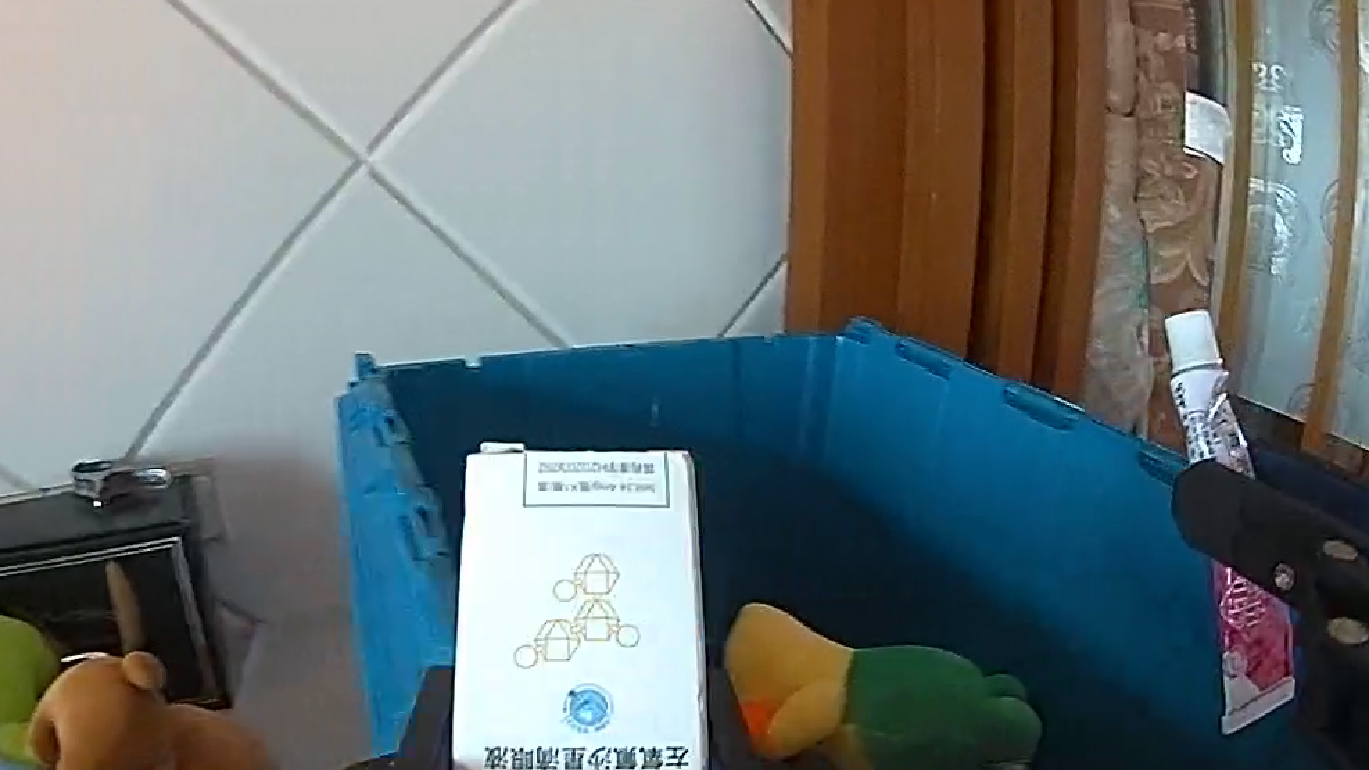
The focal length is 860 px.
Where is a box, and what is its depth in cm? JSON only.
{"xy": [583, 573], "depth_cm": 11.0}
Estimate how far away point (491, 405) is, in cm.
60.2
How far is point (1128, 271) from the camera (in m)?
1.000
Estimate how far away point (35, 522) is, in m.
0.613
